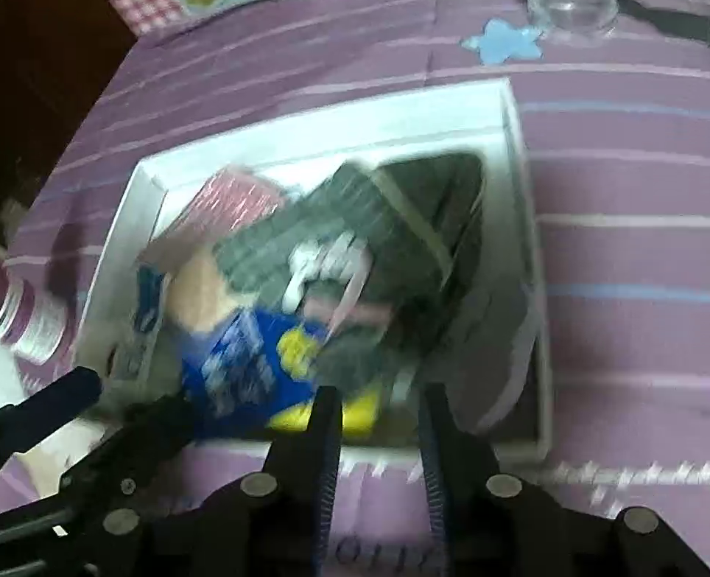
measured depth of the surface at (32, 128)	0.829 m
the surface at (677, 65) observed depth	0.236 m
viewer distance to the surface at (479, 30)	0.314 m
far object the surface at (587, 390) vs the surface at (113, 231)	The surface at (113, 231)
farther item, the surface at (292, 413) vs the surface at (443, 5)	The surface at (443, 5)
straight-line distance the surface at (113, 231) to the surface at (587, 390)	0.321 m
